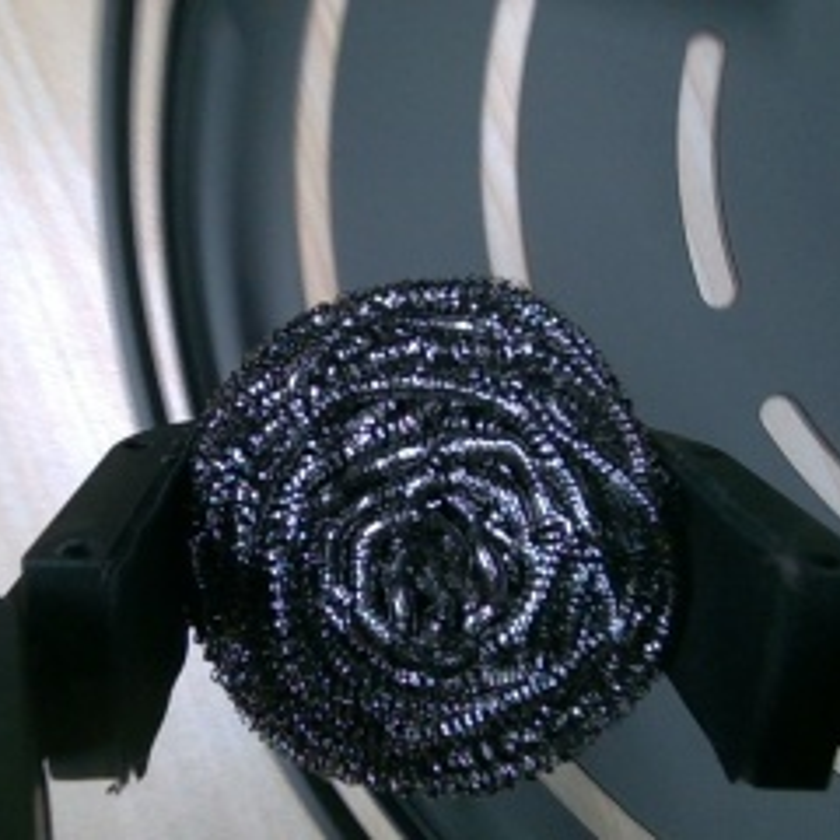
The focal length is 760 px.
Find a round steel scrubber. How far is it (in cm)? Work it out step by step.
Position in the image: (435, 568)
Opposite edges: (433, 281), (433, 792)
Size in pixels = 792 - 281 = 511 px
Actual size: about 4.7 cm
Distance = focal length * actual size / size in pixels = 760 * 4.7 / 511 = 7.0 cm
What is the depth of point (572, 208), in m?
0.160
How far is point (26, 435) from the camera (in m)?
0.174
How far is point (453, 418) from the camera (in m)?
0.067
